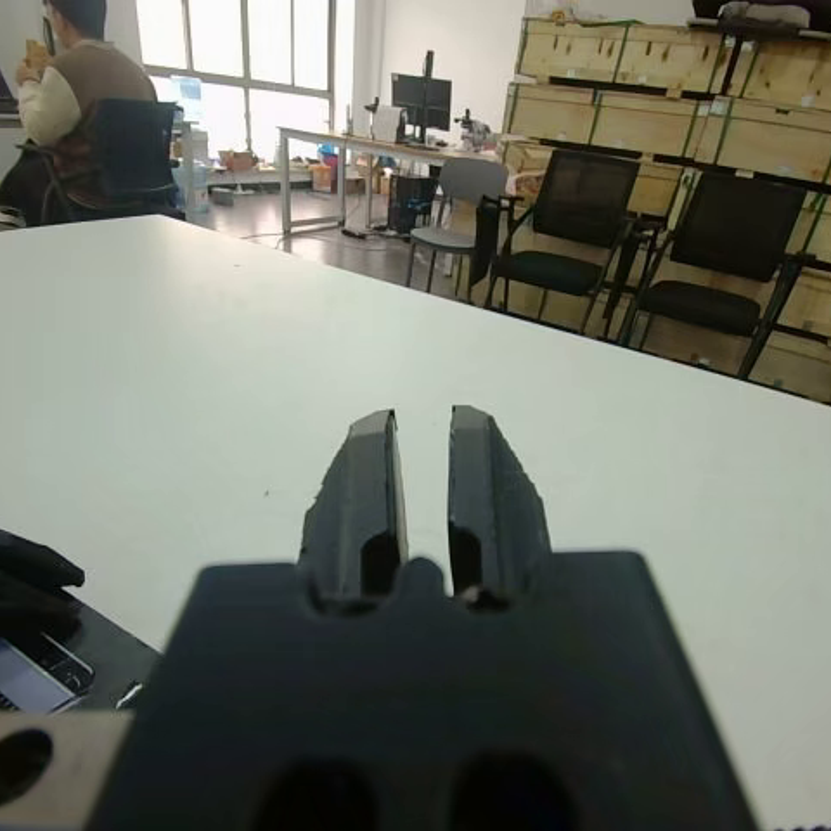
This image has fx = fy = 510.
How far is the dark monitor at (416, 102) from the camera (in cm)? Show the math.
Physical size: about 48.6 cm
Opposite edges: (392, 102), (450, 102)
Apparent size = 450 - 392 = 58 px
Depth = focal length * physical size / apparent size = 510 * 48.6 / 58 = 427.3 cm
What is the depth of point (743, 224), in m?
2.310
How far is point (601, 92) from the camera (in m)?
2.764
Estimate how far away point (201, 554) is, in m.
0.254
